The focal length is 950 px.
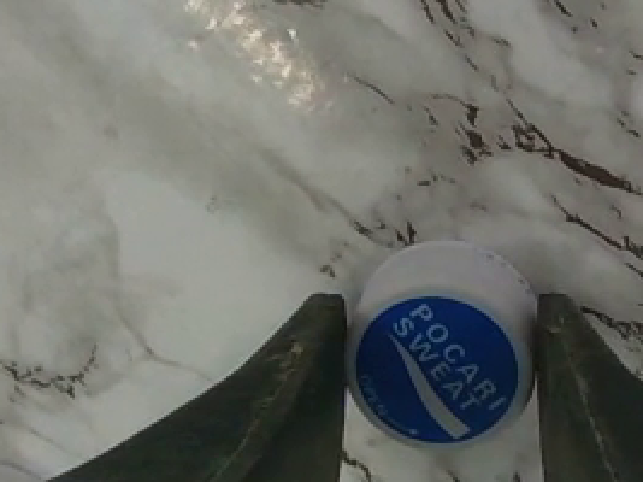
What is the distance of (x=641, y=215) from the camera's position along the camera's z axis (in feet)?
0.458

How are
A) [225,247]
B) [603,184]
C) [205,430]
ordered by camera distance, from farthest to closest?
[225,247], [603,184], [205,430]

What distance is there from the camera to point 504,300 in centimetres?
13.8

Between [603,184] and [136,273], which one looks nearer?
[603,184]

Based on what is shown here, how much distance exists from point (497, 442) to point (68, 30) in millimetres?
97

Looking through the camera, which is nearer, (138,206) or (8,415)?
(138,206)

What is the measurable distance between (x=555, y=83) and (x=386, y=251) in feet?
0.126

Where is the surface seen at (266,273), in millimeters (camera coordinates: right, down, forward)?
(-9, 5, 160)

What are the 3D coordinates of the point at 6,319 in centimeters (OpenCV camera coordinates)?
(-5.4, 1.3, 17.7)

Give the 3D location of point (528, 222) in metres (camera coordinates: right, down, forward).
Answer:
(0.032, -0.003, 0.145)

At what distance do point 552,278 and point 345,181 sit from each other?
36 millimetres

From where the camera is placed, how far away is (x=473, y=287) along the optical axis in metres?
0.136

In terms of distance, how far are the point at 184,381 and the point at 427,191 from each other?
5.7 cm

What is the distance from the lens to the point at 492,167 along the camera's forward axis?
0.470ft

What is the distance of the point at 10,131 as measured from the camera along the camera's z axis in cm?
16.4

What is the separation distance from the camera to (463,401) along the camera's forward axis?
140mm

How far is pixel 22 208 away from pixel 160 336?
0.102 ft

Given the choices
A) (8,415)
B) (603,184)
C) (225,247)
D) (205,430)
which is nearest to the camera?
(205,430)

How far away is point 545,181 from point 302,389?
0.175 ft

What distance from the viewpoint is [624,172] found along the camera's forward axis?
0.138m

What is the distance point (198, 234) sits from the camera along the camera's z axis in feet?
0.529

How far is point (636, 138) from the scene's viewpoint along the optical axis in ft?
0.445

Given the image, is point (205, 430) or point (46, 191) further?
point (46, 191)
